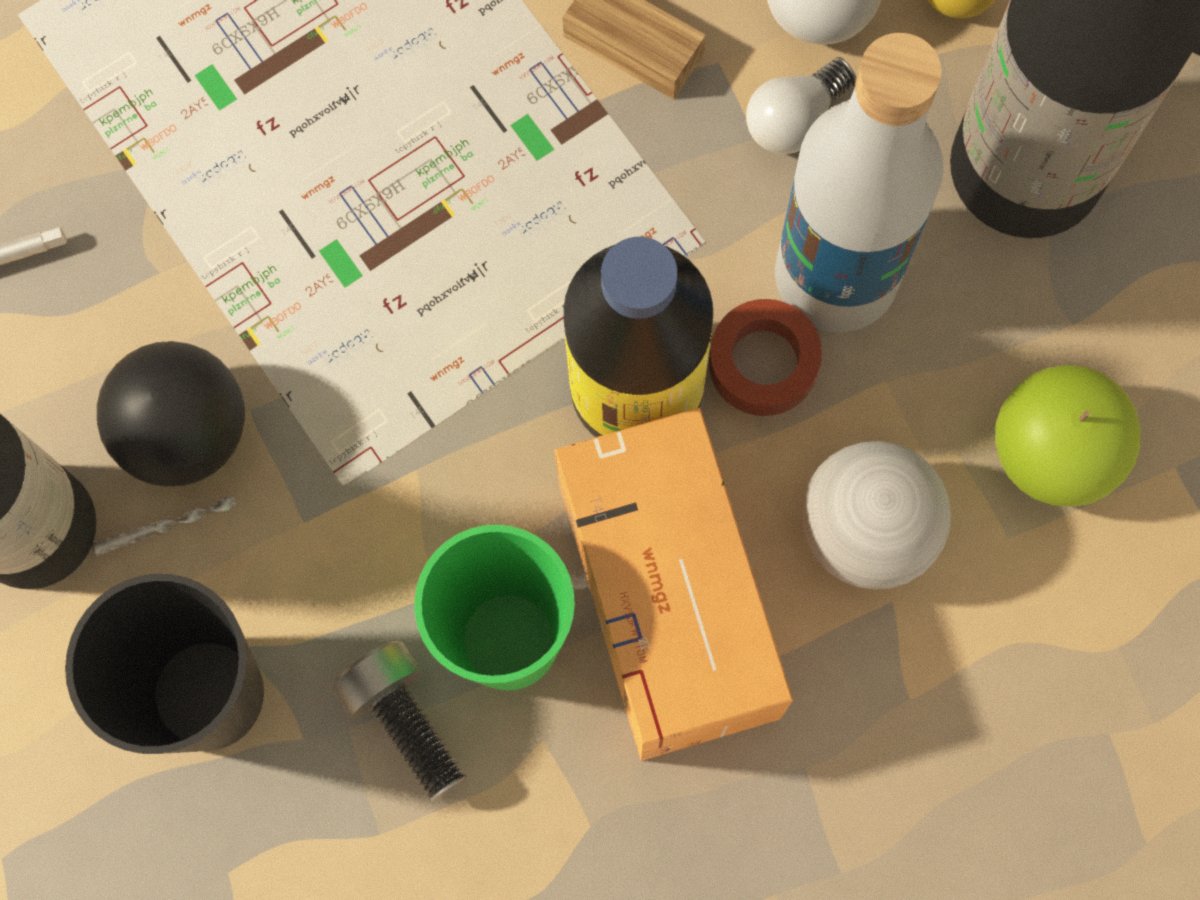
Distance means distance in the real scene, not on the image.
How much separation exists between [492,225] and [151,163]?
0.171m

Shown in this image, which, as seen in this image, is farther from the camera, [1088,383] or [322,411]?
[322,411]

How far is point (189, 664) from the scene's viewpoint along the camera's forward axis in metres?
0.924

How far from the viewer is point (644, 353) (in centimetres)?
82.3

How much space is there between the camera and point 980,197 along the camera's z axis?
3.130 ft

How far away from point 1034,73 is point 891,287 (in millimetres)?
133

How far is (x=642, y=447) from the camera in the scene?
87.2 centimetres

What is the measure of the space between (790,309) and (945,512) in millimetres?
126

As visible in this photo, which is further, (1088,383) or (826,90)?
(826,90)

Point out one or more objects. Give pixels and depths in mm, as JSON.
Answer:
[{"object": "box", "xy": [672, 584], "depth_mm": 858}, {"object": "cup", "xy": [163, 668], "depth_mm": 923}]

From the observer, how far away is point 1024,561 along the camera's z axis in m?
0.934

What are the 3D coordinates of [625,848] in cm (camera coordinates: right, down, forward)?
(1.1, 17.9, 90.5)

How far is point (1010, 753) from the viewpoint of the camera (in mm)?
913

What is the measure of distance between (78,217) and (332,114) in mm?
133

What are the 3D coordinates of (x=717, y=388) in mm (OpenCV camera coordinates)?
(56, -29, 952)

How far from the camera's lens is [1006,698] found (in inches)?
36.19

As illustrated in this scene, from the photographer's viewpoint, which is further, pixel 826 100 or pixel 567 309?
pixel 826 100

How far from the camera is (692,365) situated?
0.843 metres
